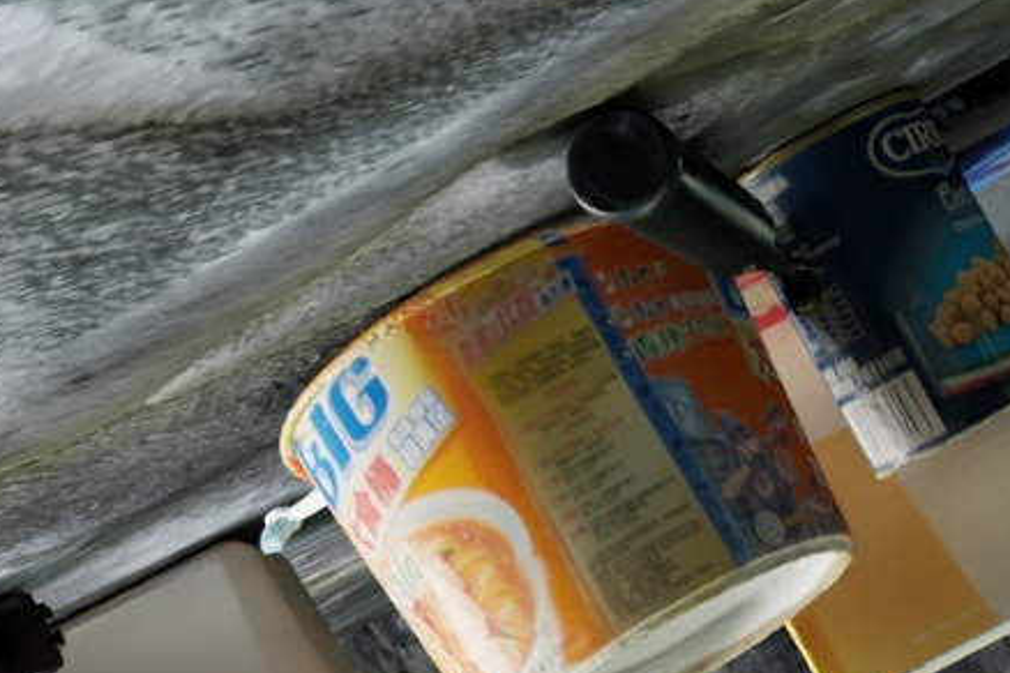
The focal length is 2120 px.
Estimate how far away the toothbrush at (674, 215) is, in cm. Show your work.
Edges: (567, 146), (812, 274)
True size across the view ≈ 7.5 cm
Size in the image = √((812 - 567)² + (274 - 146)²) = 276 px
Distance from the camera = focal length · true size / size in the image = 2120 · 7.5 / 276 = 57.6 cm
